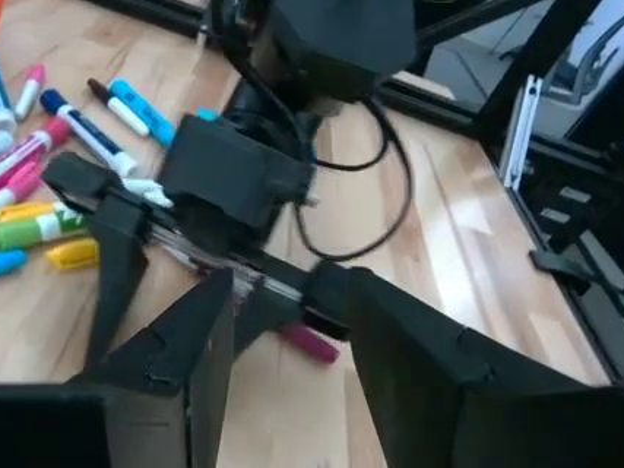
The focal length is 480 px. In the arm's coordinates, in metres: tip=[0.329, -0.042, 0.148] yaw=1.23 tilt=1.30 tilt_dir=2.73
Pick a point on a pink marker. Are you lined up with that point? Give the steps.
Pink marker: pixel (313, 344)
Where the gripper would land if lowered vertically: below the image
Error right in the image ≈ 0.072 m
Error up in the image ≈ 0.112 m
Image right, in the arm's axes = (cos(yaw), sin(yaw)) = (cos(1.23), sin(1.23)) = (0.334, 0.942)
Image up, in the arm's axes = (-sin(yaw), cos(yaw)) = (-0.942, 0.334)
Move = error right · image right + error up · image up = 0.072 · (0.334, 0.942) + 0.112 · (-0.942, 0.334) = (-0.081, 0.105) m
Goal = tip + move = (0.329, -0.042) + (-0.081, 0.105) = (0.248, 0.063) m
Distance to move = √((-0.081)² + 0.105²) = 0.133 m
Lined up (within 0.02 m)? 0.133 ≥ 0.02, so no
